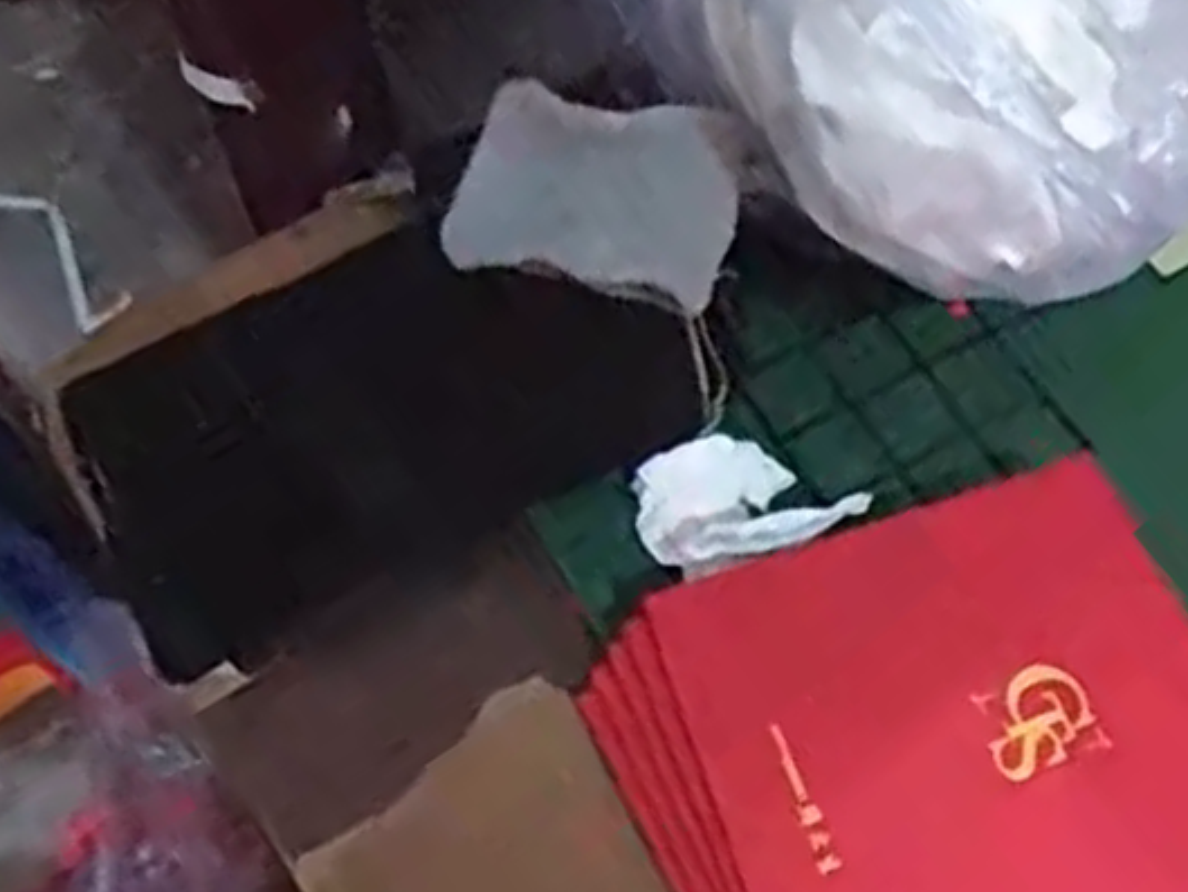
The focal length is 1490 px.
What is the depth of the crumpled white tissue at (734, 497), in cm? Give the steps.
Edge pixels: (654, 559), (870, 492)
Physical size ≈ 6.9 cm
Apparent size = √((870 - 654)² + (559 - 492)²) = 226 px
Distance = focal length × physical size / apparent size = 1490 × 6.9 / 226 = 45.5 cm
